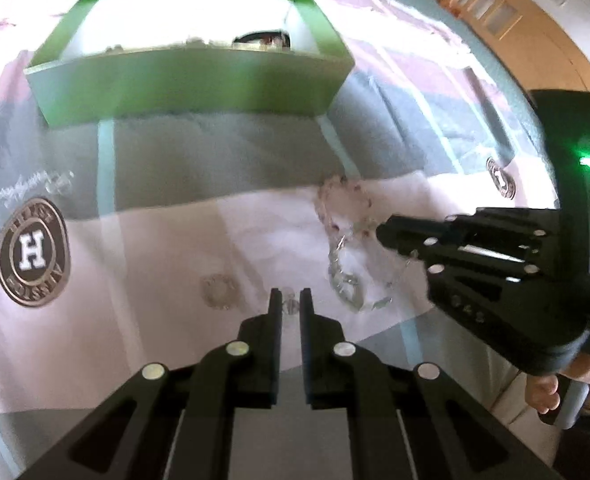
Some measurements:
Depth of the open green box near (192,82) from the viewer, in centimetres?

17.5 cm

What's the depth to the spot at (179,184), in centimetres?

18.6 cm

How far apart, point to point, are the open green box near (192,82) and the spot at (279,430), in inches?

10.4 in

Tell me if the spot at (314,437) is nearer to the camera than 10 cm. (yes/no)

no

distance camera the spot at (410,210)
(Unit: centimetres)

25.6 cm

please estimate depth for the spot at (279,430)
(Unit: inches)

6.1 in

